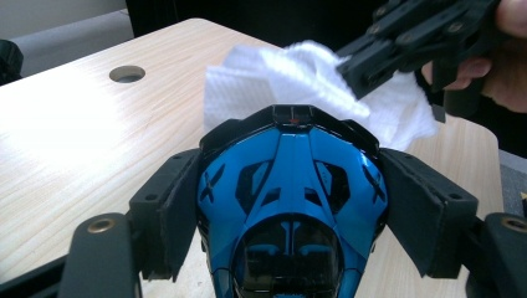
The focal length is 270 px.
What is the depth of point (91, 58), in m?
0.414
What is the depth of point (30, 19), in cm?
133.9
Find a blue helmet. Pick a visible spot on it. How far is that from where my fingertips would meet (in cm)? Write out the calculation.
Where the fingertips would meet: pixel (288, 164), depth ≈ 11.2 cm
Blue helmet: pixel (293, 200), depth ≈ 7.9 cm
Forward = object depth − fingertip depth = 7.9 − 11.2 = -3.3 cm
Right of the fingertips ≈ -0.1 cm
Down from the fingertips ≈ 0.9 cm
Straight-line distance = √(forward² + right² + down²) = √((-3.3)² + (-0.1)² + 0.9²) = 3.4 cm
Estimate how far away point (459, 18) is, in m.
0.139
